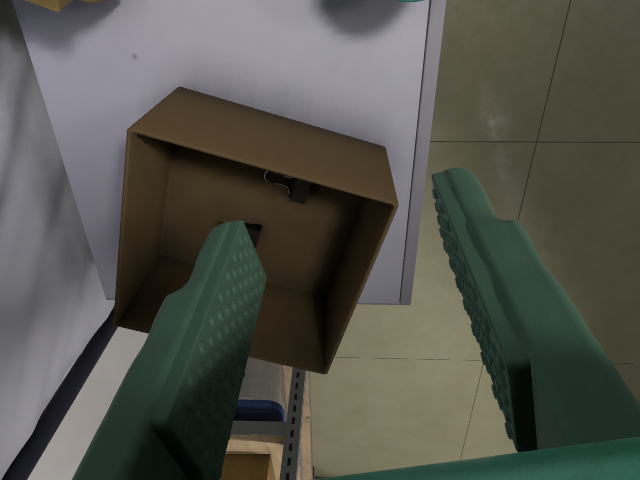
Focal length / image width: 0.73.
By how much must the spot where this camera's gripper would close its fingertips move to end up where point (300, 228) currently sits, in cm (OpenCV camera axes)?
(-3.0, -0.5, 39.7)

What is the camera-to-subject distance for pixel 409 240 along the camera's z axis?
21.66 inches

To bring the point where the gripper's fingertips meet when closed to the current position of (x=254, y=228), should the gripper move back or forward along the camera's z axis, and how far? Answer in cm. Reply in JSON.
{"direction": "forward", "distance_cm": 39.6}

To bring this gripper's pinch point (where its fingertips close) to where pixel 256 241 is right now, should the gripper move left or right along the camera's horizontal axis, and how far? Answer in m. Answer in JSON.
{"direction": "left", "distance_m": 0.079}

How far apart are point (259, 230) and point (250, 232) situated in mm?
10

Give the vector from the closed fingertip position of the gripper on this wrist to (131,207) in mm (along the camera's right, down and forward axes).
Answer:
(-171, -20, 262)

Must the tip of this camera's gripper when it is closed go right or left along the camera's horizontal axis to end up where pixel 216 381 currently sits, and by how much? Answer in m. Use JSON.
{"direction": "left", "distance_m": 0.029}

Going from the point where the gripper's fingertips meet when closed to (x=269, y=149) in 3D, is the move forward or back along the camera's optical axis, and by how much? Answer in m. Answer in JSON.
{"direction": "forward", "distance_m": 0.251}

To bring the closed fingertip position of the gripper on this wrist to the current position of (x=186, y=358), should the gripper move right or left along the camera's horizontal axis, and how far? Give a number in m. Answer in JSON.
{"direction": "left", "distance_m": 0.033}

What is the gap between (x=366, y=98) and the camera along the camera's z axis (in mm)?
466

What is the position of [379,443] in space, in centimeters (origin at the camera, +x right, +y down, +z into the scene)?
(24.3, 83.1, 192.1)

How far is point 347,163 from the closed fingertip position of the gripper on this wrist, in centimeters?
28.2

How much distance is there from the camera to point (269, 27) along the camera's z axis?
436 millimetres

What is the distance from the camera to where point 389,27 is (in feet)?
1.42

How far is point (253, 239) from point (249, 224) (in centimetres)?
1.8

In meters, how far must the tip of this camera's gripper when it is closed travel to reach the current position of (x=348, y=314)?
0.31

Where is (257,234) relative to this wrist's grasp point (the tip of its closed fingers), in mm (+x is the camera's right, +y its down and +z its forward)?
(-78, 2, 384)

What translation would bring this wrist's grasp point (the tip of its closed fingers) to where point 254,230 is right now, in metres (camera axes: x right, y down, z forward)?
(-0.081, -0.003, 0.382)

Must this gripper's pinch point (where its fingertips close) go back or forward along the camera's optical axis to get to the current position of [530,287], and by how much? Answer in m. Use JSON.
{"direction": "back", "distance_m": 0.067}
